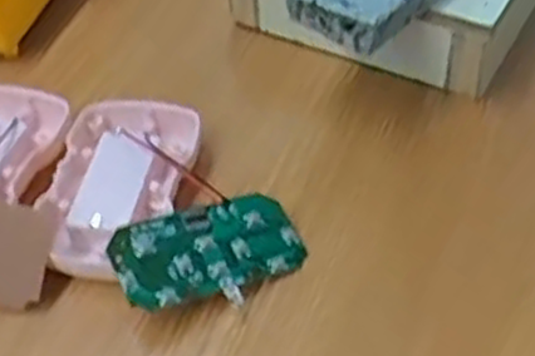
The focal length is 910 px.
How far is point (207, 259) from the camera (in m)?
0.35
